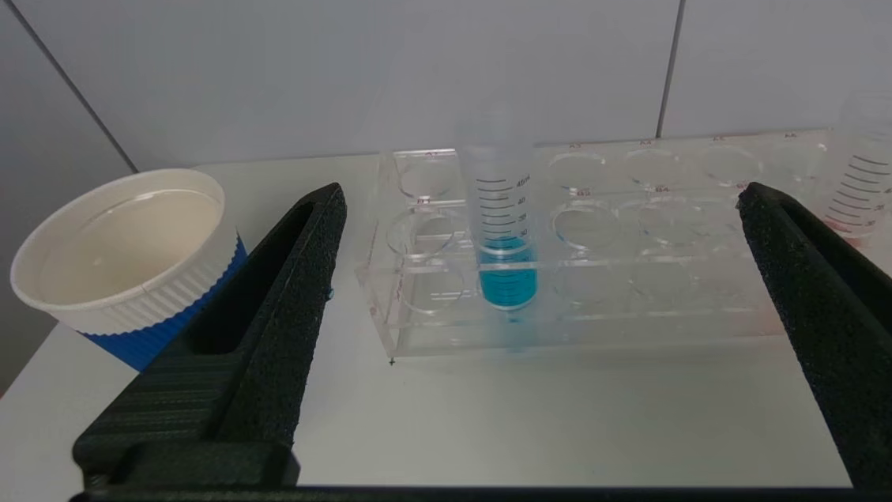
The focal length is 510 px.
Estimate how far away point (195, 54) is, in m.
0.325
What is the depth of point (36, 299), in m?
0.190
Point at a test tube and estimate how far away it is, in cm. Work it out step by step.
Pixel: (490, 216)
Opposite edges: (469, 214), (530, 204)
Span in pixels = √((530 - 469)² + (214 - 204)²) = 62 px
Physical span ≈ 2.4 cm
Depth = focal length · physical span / span in pixels = 510 · 2.4 / 62 = 19.7 cm
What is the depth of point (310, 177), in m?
0.375
